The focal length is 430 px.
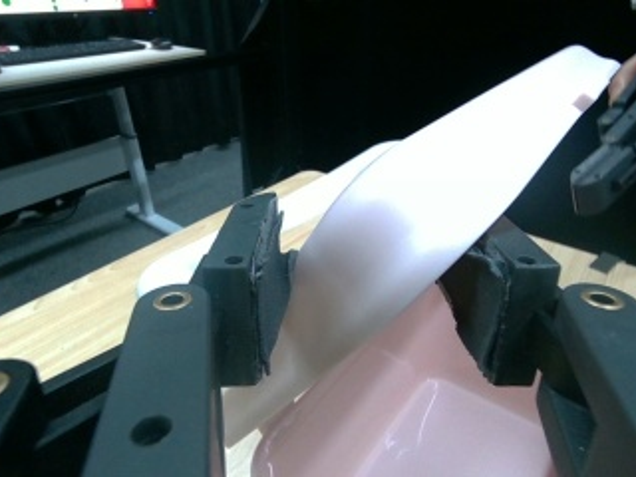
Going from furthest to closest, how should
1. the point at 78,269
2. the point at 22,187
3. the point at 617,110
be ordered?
the point at 78,269 > the point at 22,187 > the point at 617,110

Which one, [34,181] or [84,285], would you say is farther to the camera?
[34,181]

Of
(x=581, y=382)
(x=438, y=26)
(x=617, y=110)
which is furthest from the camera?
(x=438, y=26)

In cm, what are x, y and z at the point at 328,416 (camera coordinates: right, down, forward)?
(0.6, 10.3, 24.9)

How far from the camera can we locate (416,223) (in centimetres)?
8.5

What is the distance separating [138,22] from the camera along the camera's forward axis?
2075 mm

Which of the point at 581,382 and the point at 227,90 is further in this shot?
the point at 227,90

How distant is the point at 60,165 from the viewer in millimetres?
1596

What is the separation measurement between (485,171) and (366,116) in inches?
52.72

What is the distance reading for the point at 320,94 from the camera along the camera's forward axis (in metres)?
1.45

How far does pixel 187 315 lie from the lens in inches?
2.72

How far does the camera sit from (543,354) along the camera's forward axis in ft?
0.26

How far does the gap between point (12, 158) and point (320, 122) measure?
135.8 centimetres

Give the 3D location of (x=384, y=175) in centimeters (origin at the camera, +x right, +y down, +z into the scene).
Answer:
(1.4, -1.3, 8.9)

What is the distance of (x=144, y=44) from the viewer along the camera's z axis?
146.4 cm

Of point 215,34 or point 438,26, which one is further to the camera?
point 215,34

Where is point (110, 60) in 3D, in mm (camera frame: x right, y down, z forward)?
(-594, -510, 1243)

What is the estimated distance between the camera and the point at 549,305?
0.08 meters

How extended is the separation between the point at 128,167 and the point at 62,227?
17.29 inches

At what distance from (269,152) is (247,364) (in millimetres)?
1557

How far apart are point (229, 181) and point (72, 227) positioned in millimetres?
756

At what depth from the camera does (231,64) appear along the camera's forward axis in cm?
134.8

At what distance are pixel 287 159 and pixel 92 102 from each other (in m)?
1.10
